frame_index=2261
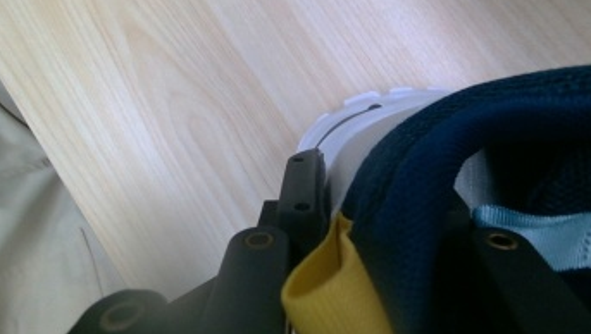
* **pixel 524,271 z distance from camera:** 61 mm.
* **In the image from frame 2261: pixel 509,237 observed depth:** 72 mm.
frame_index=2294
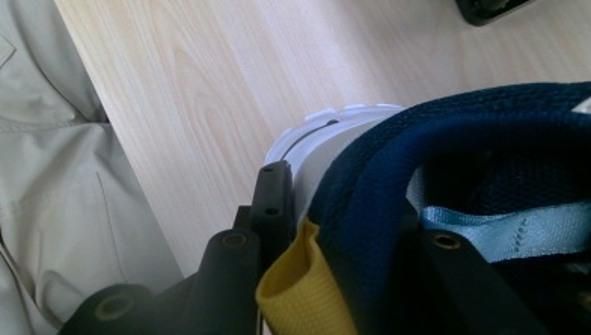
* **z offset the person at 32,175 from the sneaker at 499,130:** 237 mm.
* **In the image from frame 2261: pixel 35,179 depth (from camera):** 316 mm.
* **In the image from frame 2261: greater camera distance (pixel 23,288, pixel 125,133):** Pixel 23,288.
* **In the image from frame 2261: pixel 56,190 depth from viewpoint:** 316 mm.
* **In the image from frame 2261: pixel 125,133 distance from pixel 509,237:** 167 mm.
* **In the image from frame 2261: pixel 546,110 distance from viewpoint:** 78 mm.
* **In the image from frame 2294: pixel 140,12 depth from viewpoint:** 245 mm.
